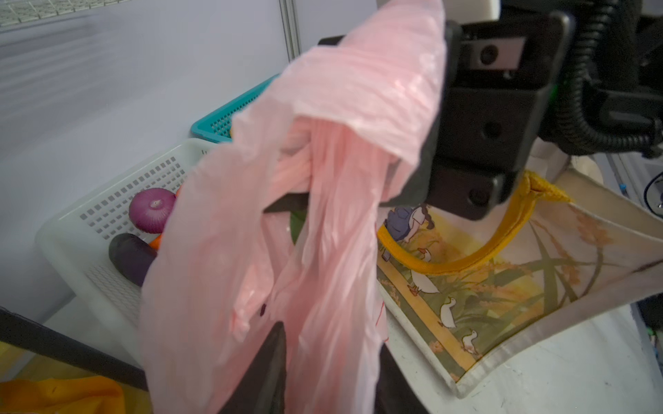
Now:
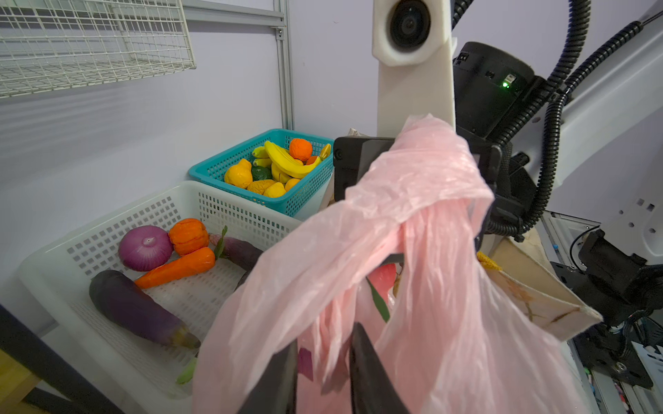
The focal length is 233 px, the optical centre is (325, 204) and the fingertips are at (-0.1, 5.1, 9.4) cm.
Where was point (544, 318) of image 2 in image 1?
[622, 267]
